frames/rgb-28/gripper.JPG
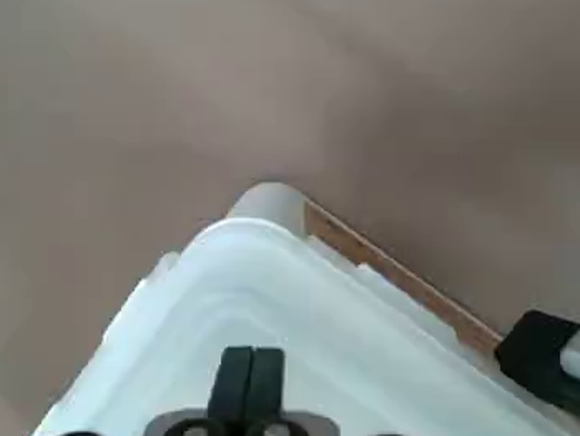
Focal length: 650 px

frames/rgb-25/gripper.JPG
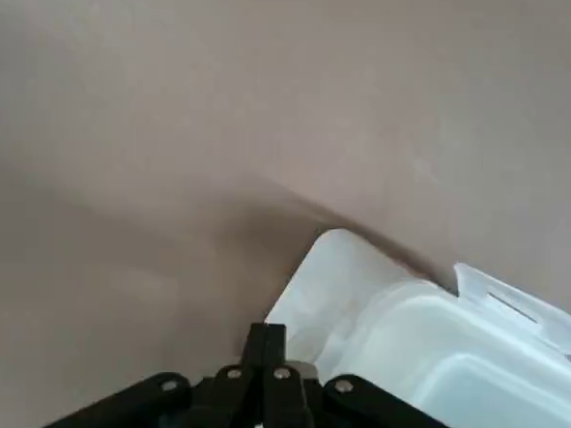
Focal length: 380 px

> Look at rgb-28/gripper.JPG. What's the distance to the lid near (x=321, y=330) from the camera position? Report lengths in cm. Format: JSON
{"answer_cm": 16.6}
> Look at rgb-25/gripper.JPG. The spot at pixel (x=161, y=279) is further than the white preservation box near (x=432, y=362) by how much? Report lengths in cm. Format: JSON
{"answer_cm": 10.3}
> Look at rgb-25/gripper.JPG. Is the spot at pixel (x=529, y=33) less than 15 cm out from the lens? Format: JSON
{"answer": false}
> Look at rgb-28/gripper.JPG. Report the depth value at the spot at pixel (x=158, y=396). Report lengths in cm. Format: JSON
{"answer_cm": 16.4}
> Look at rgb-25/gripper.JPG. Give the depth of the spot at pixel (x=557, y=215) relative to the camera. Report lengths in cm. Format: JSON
{"answer_cm": 27.7}
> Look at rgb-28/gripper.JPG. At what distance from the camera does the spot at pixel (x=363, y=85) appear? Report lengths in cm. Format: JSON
{"answer_cm": 27.4}
